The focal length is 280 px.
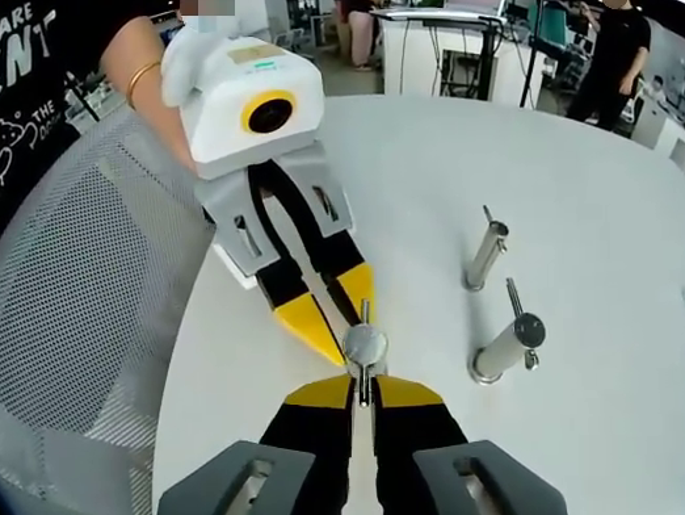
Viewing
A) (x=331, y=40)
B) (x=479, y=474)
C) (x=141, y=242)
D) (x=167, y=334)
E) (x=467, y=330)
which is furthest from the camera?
(x=331, y=40)

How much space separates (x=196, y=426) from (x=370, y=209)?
0.770 feet

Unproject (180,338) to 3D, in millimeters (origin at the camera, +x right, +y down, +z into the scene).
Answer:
(-131, 65, 191)

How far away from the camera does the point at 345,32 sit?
108.49 inches

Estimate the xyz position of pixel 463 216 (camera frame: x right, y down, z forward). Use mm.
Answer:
(114, -39, 243)

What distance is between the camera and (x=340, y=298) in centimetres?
15.5

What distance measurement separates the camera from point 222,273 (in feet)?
0.746

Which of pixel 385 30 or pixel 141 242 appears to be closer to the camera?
pixel 141 242

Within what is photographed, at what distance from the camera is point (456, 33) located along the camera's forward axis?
1.207 m

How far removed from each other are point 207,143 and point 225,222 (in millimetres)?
45

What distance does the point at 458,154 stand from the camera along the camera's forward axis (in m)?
0.308

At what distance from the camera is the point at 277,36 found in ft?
9.824

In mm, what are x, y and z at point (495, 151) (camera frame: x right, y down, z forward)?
(203, -141, 311)

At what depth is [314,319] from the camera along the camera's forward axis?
0.141 m

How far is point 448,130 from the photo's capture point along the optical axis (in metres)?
0.348

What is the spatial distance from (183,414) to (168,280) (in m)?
0.146

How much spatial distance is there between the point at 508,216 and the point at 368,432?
9.05 inches

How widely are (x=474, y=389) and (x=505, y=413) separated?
2.9 cm

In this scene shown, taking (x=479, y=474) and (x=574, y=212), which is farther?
(x=574, y=212)

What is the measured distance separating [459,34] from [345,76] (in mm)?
1898

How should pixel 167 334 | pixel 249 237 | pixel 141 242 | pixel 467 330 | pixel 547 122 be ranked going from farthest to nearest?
pixel 547 122 → pixel 167 334 → pixel 141 242 → pixel 467 330 → pixel 249 237

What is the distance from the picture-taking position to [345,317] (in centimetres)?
15.7

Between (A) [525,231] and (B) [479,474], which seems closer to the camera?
(B) [479,474]
